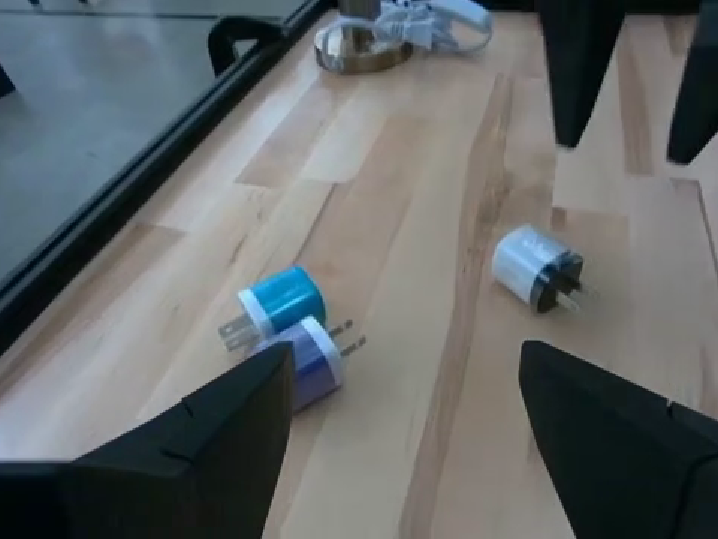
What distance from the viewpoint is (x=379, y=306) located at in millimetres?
262

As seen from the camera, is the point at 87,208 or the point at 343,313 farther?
the point at 87,208

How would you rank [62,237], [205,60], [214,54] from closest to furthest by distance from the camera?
[62,237], [214,54], [205,60]

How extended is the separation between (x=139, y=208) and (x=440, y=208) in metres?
0.209

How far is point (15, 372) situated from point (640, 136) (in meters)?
0.421

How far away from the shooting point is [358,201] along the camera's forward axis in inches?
12.78

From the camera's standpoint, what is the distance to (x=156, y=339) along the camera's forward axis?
26.2cm

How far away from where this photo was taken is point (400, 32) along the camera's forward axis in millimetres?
426

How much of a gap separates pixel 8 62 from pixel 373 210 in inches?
133.47

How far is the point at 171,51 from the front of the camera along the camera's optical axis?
267.8cm

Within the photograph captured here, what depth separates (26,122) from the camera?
7.448 feet

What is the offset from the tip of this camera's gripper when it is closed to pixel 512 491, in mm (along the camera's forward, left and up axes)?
(81, -49, -68)

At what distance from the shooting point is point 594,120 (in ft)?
1.189

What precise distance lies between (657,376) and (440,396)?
0.325 ft

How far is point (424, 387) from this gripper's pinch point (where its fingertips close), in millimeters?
123

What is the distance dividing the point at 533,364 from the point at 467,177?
0.819 feet

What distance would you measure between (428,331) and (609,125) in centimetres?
23.2

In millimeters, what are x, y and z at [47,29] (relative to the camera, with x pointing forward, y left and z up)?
(3104, 1985, 1529)

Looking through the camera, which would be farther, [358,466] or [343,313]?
[343,313]

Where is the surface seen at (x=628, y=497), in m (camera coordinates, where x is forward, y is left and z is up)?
(0.069, -0.039, -0.033)

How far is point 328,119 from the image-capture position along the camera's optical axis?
401 millimetres

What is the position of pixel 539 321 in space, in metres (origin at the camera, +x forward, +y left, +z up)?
(0.244, -0.092, -0.026)

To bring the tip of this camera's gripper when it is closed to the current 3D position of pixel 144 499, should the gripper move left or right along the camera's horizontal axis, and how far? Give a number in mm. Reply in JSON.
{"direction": "left", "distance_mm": 33}

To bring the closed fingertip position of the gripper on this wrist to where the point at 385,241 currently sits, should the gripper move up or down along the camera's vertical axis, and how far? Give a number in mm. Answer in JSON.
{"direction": "up", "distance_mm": 37}

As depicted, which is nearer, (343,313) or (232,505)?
(232,505)

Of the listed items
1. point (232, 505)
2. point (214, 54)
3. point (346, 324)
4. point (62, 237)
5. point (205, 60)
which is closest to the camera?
point (232, 505)

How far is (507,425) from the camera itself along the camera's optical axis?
20.9cm
